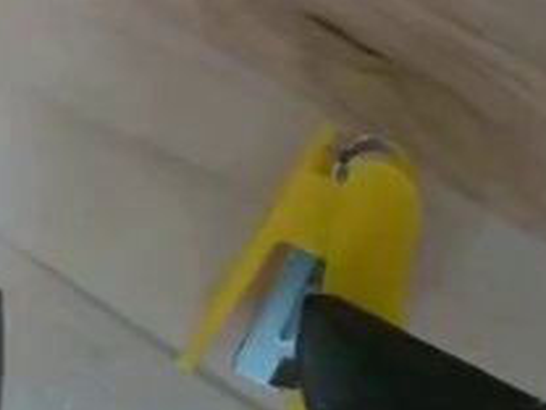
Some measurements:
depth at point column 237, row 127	12.4 cm.
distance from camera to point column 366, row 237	11.3 cm.
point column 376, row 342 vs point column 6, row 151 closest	Point column 376, row 342.
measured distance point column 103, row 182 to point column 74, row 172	0.5 cm.
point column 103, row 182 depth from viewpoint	12.8 cm.
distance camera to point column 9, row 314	13.5 cm.
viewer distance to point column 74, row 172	12.7 cm.
